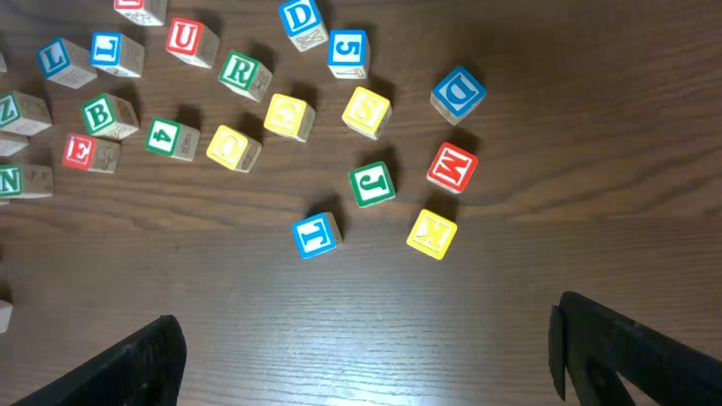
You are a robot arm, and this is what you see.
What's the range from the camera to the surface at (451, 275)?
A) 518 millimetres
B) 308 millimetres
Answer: B
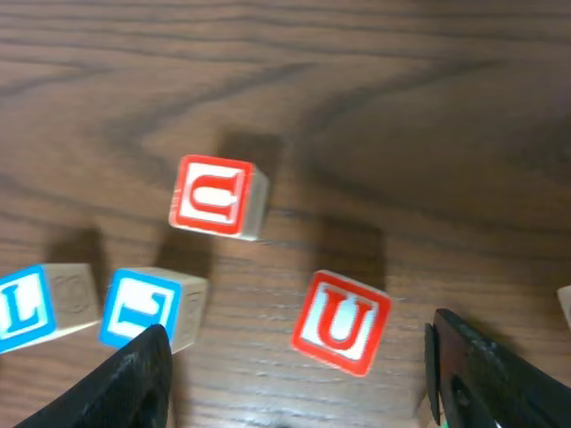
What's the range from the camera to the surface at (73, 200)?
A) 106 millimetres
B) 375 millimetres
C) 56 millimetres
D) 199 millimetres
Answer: D
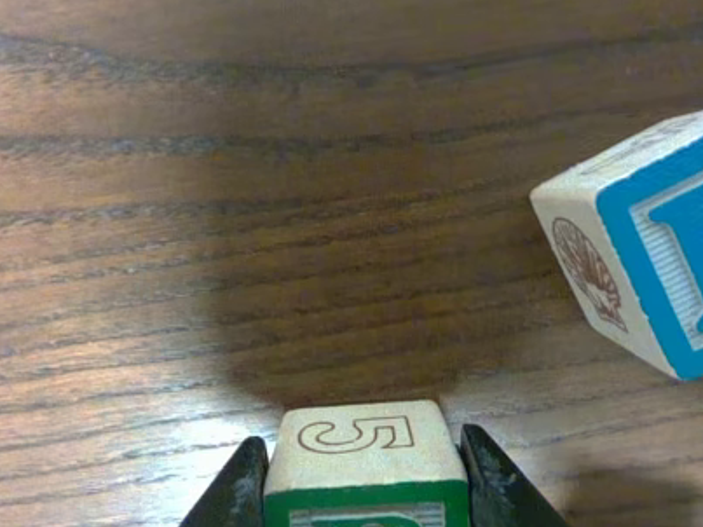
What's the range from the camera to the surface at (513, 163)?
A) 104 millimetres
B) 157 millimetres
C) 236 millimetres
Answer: A
